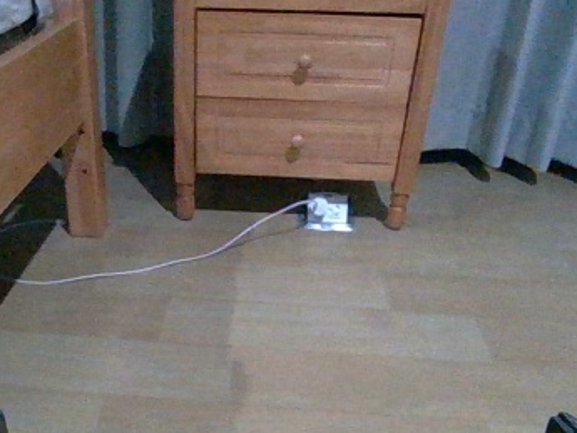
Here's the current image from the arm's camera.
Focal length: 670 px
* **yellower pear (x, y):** Yellower pear not found.
* **sensor-to-point at 291,69 distance:** 118.2 cm.
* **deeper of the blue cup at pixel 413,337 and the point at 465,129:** Not in the image.
